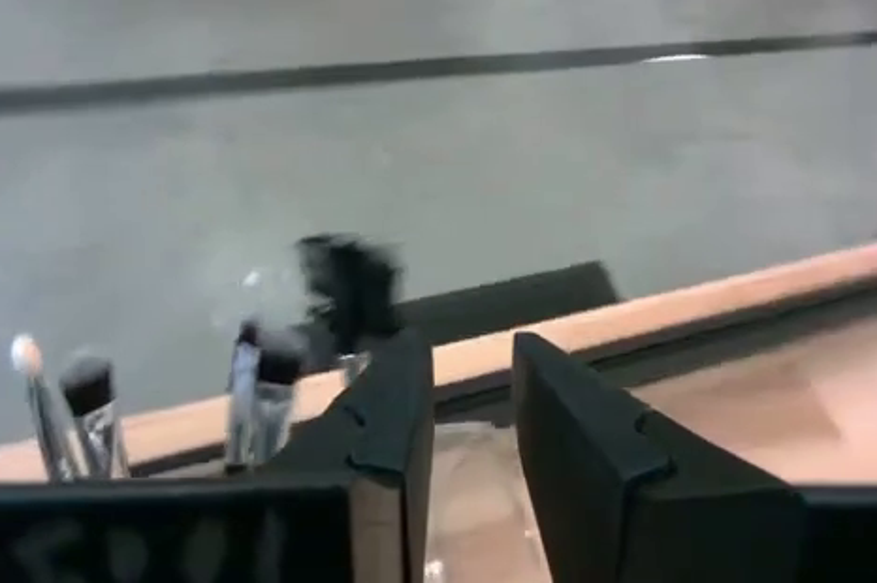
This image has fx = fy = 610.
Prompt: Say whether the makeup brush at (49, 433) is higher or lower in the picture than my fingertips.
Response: lower

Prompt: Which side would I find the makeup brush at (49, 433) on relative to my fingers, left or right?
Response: left

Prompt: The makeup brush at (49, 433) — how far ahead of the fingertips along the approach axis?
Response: 9 mm

